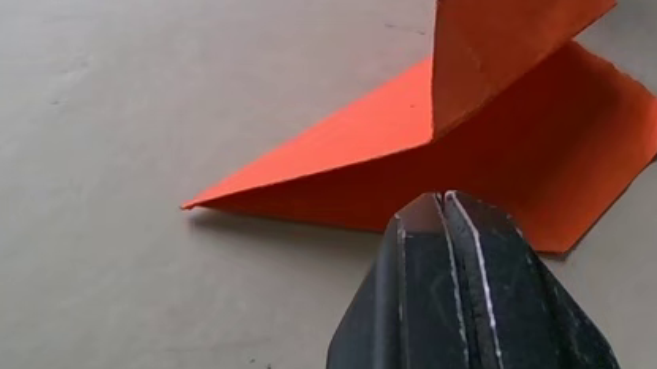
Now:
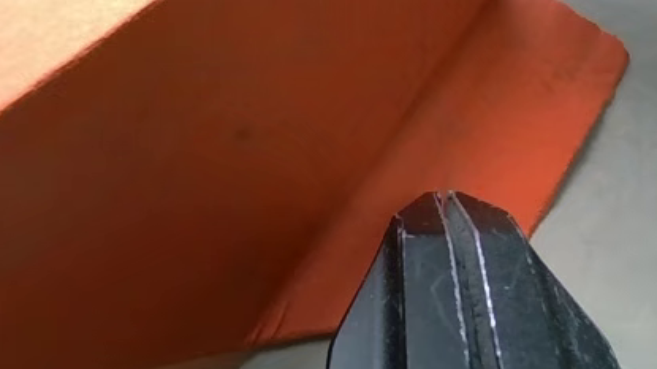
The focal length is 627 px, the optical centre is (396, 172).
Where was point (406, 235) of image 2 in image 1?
on the gripper
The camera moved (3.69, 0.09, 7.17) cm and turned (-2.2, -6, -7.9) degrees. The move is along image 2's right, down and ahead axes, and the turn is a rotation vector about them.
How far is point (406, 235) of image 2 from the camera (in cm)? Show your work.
In image 1: it moves with the camera, so can't triangulate
Depth: about 7.8 cm
